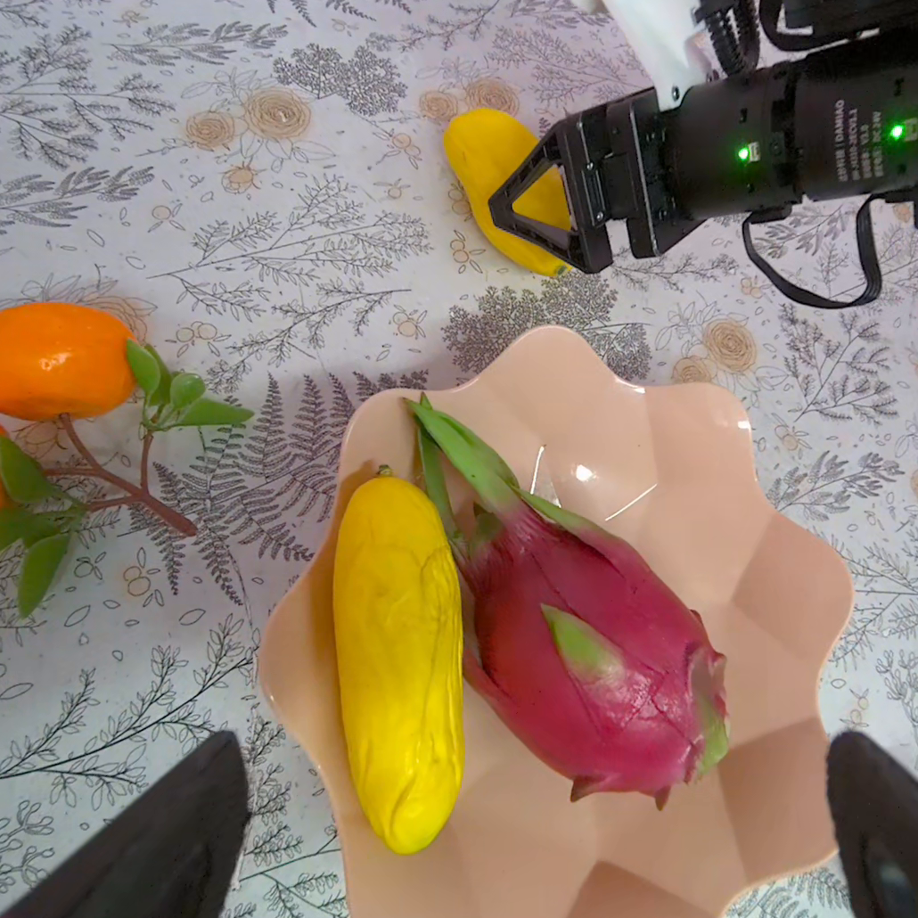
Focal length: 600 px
To pass between the dragon fruit at (594, 665) and the yellow fruit at (397, 579) without going around either, which side of the yellow fruit at (397, 579) should the fingers skim past, left or right? Format: JSON
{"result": "right"}
Suppose two copies of the fruit bowl at (641, 456) slid sideways at the same speed in opposite directions. Which way, left or right, is the one that exits the photo first going? Format: JSON
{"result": "right"}
From the camera's viewpoint, on which side of the dragon fruit at (594, 665) is the yellow fruit at (397, 579) located: right or left? Format: JSON
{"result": "left"}
